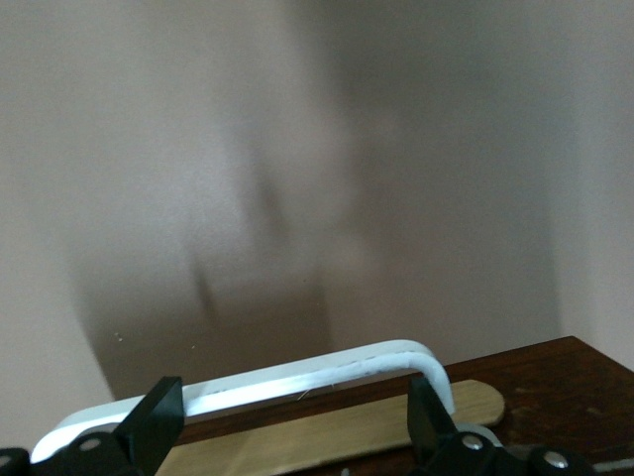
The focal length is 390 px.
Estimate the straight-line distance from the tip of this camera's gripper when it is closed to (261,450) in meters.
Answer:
0.033

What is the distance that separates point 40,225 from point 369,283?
23.9cm

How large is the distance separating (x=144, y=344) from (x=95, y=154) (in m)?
0.142

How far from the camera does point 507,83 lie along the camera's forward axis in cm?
26.0

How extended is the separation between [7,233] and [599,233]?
0.431 metres

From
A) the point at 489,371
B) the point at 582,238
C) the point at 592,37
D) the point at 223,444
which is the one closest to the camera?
the point at 223,444

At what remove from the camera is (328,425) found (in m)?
0.173

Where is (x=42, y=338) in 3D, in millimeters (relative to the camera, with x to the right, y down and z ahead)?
(-209, 72, 286)

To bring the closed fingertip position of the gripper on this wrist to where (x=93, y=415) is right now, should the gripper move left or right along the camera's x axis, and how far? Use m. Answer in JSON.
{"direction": "left", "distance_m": 0.082}

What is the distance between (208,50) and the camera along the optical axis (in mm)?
246

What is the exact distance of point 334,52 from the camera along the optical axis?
25.0cm

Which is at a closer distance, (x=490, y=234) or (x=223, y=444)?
(x=223, y=444)

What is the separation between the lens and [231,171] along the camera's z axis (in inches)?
10.41

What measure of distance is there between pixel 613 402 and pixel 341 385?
0.415 feet

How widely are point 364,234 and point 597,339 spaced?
21.2 cm

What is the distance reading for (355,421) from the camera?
0.172m

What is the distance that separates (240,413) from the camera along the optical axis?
205mm

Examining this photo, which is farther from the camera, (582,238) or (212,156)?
(582,238)

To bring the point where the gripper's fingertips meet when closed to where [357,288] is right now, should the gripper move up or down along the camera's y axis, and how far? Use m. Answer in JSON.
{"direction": "up", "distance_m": 0.028}

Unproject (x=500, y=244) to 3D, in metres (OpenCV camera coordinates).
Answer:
(0.135, 0.002, 0.285)

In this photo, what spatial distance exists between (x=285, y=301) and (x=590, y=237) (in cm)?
23.5

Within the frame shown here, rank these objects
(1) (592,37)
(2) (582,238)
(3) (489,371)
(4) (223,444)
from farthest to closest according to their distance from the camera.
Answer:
(2) (582,238) > (1) (592,37) > (3) (489,371) > (4) (223,444)

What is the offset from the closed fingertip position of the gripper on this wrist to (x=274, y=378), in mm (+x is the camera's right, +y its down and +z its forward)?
(-7, -10, -17)

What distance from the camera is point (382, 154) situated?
26.6cm

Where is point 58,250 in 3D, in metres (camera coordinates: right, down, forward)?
(-0.186, 0.006, 0.272)

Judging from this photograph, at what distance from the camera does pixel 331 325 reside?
29.4 centimetres

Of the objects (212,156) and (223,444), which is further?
(212,156)
